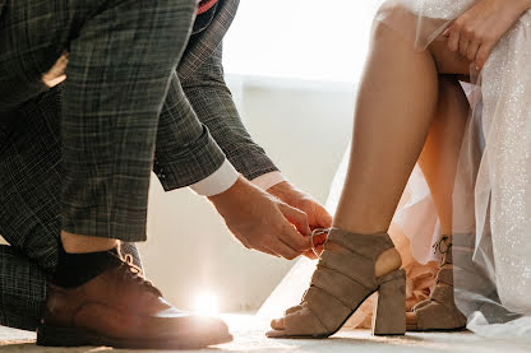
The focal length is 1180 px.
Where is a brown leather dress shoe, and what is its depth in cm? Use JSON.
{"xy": [121, 316], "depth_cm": 167.4}
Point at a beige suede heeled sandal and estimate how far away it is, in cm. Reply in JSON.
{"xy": [347, 288], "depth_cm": 187.0}
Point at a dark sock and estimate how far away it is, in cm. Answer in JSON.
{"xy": [83, 266], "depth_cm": 168.4}
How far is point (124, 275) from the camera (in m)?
1.696
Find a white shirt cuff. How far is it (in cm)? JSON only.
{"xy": [217, 181], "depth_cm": 180.4}
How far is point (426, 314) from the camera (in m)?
2.010
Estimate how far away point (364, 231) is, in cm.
190.7
